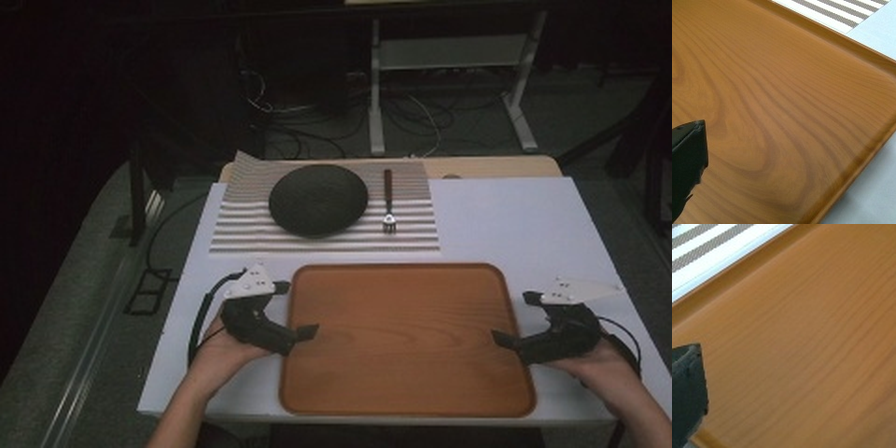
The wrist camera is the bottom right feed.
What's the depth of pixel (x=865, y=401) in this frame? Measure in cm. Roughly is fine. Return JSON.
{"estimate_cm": 16}

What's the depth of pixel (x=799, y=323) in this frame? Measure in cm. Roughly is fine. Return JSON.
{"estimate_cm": 20}

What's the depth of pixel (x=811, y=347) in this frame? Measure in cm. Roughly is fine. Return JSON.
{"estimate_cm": 19}

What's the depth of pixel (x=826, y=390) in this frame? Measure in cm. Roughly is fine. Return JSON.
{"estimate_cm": 17}

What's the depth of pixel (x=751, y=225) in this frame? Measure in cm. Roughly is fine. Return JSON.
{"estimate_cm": 27}

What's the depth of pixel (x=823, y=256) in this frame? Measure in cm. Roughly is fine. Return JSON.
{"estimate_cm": 24}

